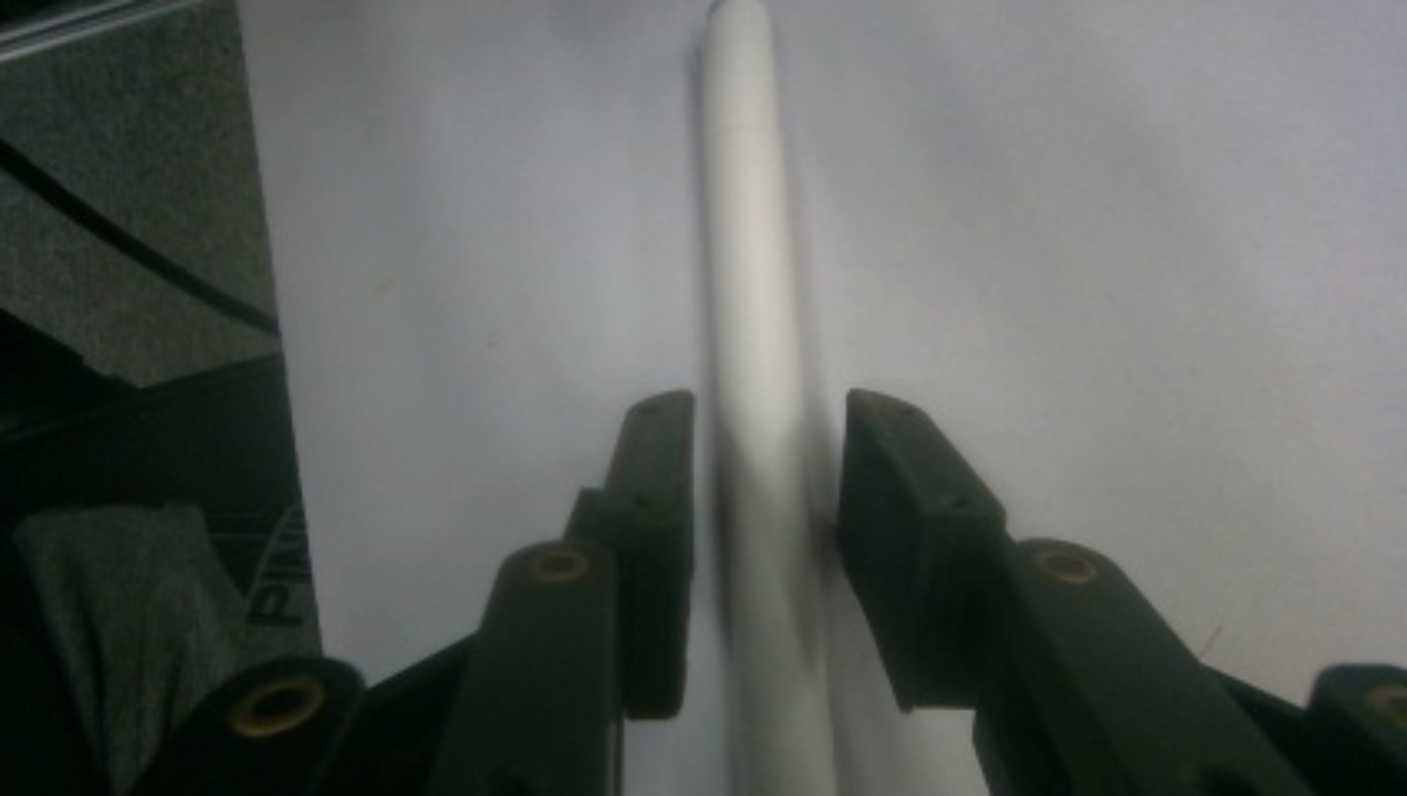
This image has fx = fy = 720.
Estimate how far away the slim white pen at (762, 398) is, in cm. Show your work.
True size ≈ 1.3 cm
Endpoints: (719, 402), (802, 396)
Size in pixels = √((802 − 719)² + (402 − 396)²) = 83 px
Depth = focal length × true size / size in pixels = 720 × 1.3 / 83 = 11.3 cm
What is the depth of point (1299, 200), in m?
0.123
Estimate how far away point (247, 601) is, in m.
0.195
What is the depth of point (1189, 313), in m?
0.118
